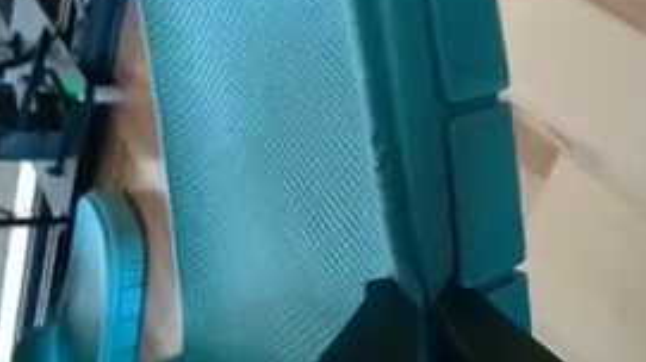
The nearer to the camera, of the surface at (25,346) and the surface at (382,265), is the surface at (382,265).
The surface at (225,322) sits 7 in from the camera.
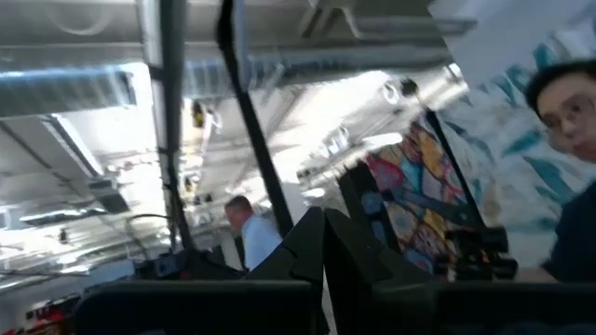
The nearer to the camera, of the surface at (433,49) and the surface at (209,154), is the surface at (433,49).
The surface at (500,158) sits 110 in from the camera.
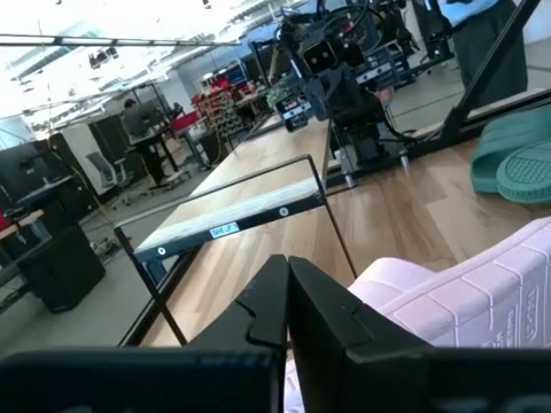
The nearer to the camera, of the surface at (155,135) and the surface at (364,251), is the surface at (364,251).
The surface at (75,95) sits 159 in from the camera.
